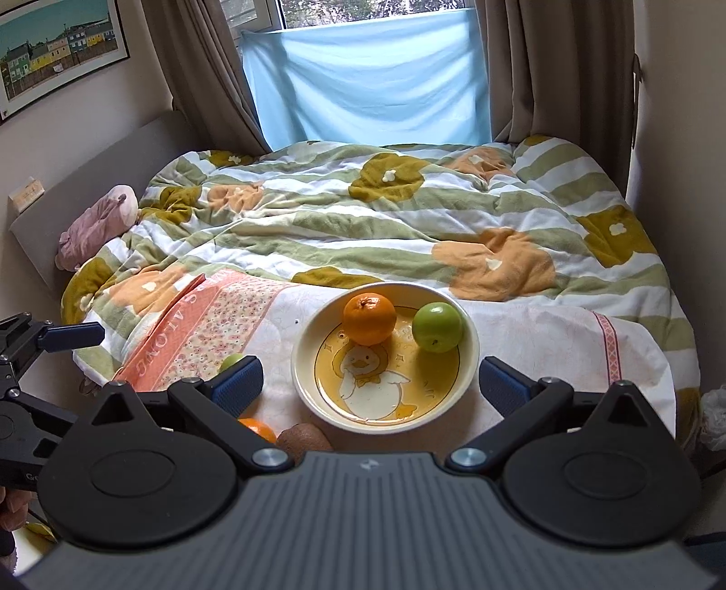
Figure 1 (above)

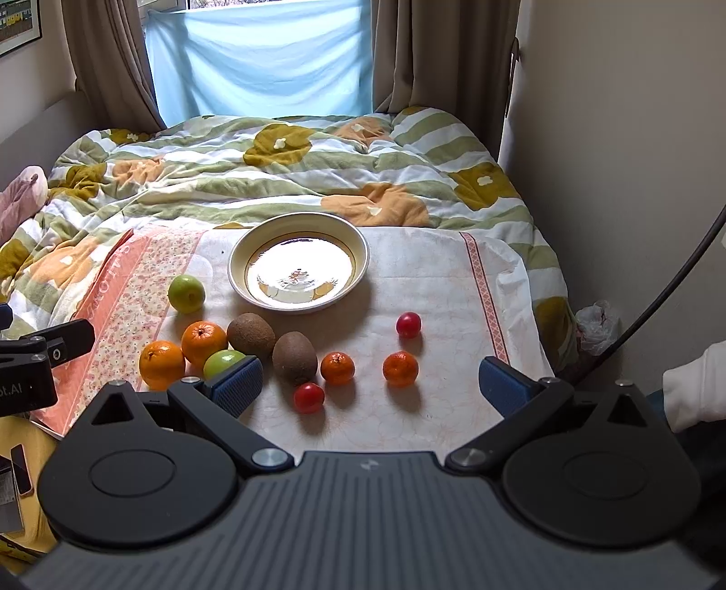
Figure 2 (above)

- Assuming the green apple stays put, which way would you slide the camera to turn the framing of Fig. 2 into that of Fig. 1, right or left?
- left
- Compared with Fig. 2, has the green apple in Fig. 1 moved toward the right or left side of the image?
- right
